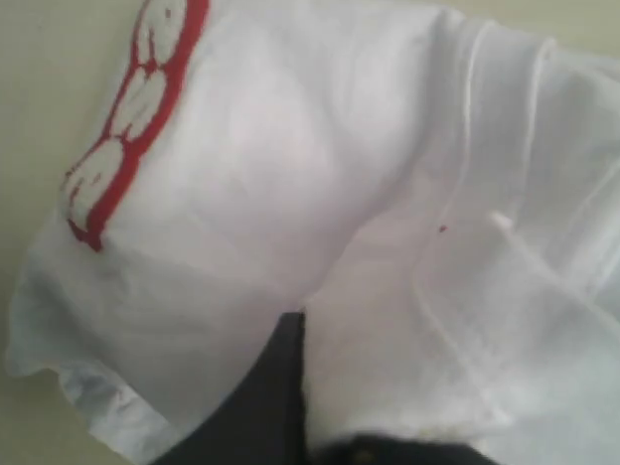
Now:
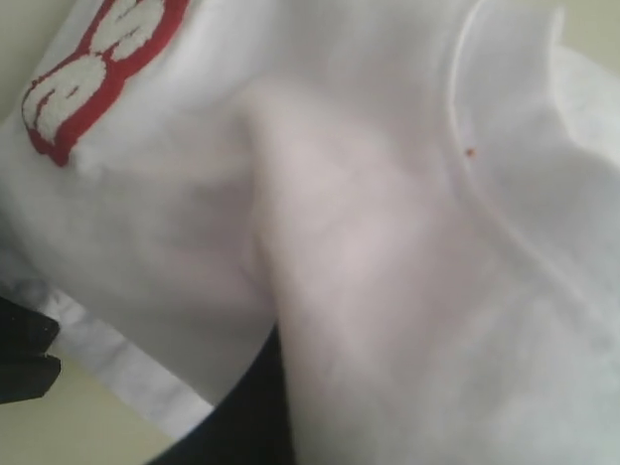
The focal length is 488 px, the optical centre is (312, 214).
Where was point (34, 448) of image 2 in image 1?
out of view
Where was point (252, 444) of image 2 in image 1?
on the gripper
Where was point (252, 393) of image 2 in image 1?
on the gripper
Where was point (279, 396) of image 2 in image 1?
on the gripper
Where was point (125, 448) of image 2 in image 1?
out of view
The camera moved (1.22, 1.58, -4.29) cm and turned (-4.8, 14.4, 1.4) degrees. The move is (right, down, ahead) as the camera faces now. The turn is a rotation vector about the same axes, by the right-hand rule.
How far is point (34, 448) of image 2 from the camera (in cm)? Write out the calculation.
Match in image 1: out of view, so can't triangulate
Estimated depth ≈ 25.4 cm
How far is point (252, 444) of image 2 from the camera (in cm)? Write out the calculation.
Match in image 1: it moves with the camera, so can't triangulate
Estimated depth ≈ 6.6 cm
